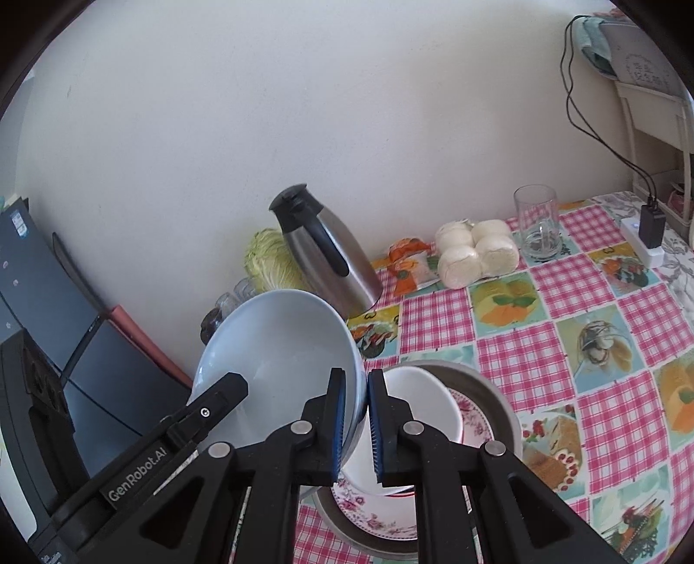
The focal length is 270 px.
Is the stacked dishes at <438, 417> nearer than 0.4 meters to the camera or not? Yes.
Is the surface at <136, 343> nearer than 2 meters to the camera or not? Yes.
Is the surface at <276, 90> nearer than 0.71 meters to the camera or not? Yes.
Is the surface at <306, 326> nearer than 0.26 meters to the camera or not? Yes.
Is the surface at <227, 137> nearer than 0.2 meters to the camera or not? No.
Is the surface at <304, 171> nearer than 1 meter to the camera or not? Yes.
